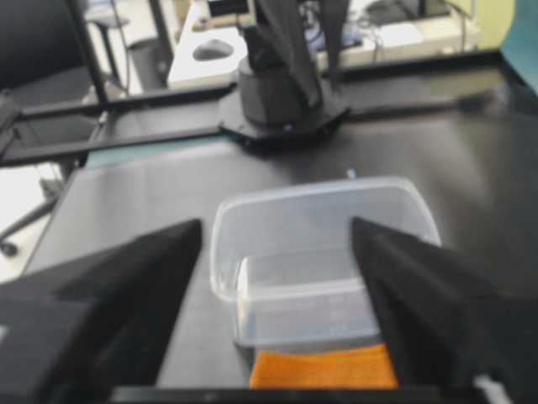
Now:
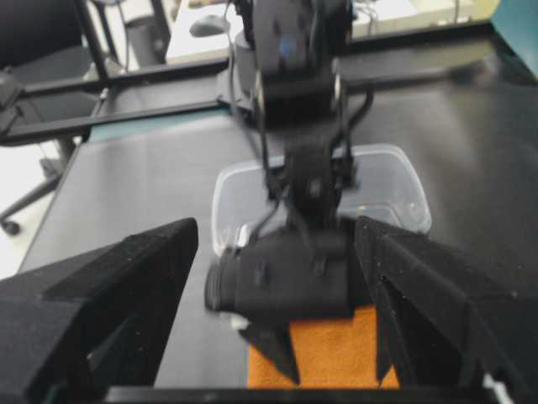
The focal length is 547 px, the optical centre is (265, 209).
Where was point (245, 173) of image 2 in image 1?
[247, 205]
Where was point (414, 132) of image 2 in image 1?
[422, 163]
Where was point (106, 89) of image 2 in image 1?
[105, 113]
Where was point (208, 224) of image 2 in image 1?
[207, 257]
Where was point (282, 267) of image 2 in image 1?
moved
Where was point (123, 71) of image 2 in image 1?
[123, 95]
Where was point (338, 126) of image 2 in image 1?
moved
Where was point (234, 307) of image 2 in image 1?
moved
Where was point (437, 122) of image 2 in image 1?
[447, 153]
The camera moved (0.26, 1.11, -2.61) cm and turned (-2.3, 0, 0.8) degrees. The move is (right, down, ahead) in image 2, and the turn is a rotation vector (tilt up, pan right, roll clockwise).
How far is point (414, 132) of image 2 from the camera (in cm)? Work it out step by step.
Same point in image 1: (422, 163)
Lens distortion: small
With the camera's turn undone = (422, 163) rotated by (2.3, 0, -0.8) degrees = (422, 139)
Shift in x = 422 - 414 = 8 px, too small to triangulate
Estimated depth: about 63.7 cm
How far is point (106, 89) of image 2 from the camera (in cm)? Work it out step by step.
Same point in image 1: (105, 113)
Lens distortion: small
With the camera's turn undone = (105, 113) rotated by (2.3, 0, -0.8) degrees = (102, 92)
Shift in x = 102 - 106 = -4 px, too small to triangulate
Estimated depth: about 83.3 cm
